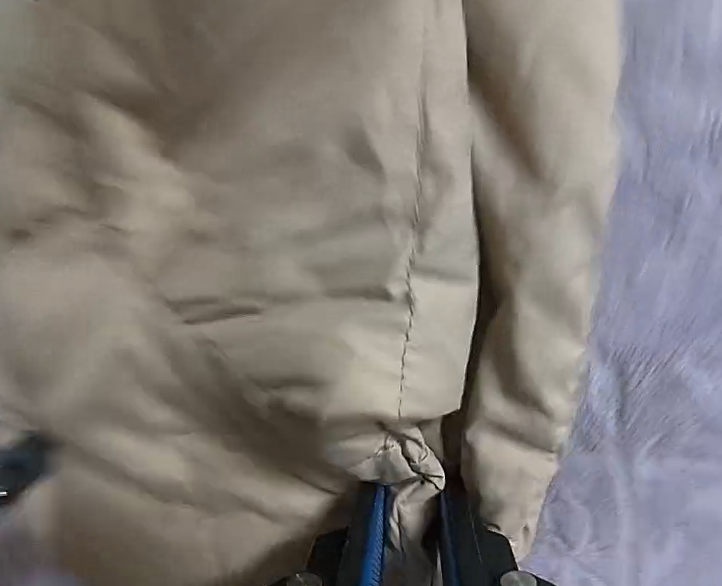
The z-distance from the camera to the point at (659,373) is 11.0 cm.
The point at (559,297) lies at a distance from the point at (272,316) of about 6.0 cm.
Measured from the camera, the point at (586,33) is 7.9 cm away.
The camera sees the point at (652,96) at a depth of 13.5 cm.
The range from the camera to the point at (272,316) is 9.5 cm.
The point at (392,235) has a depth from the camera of 9.1 cm.
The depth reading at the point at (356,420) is 9.2 cm.
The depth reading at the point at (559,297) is 9.1 cm.
